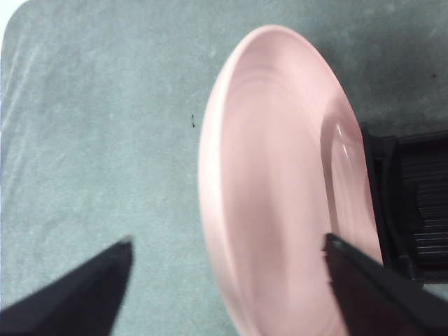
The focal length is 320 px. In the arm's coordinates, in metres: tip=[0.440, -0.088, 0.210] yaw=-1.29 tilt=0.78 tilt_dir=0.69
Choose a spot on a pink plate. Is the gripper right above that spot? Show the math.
Pink plate: pixel (283, 182)
Where the gripper would land: (231, 244)
Gap right in the image ≈ 0.006 m
Gap up in the image ≈ 0.045 m
Image right, in the arm's axes = (cos(yaw), sin(yaw)) = (cos(-1.29), sin(-1.29)) = (0.277, -0.961)
Image up, in the arm's axes = (-sin(yaw), cos(yaw)) = (0.961, 0.277)
Move = gap right * image right + gap up * image up = 0.006 * (0.277, -0.961) + 0.045 * (0.961, 0.277) = (0.045, 0.007) m
New position = tip + move = (0.440, -0.088) + (0.045, 0.007) = (0.485, -0.081) m
Length of the move = sqrt(0.045^2 + 0.007^2) = 0.046 m
Lined up (within 0.02 m)? 0.046 >= 0.02, so no
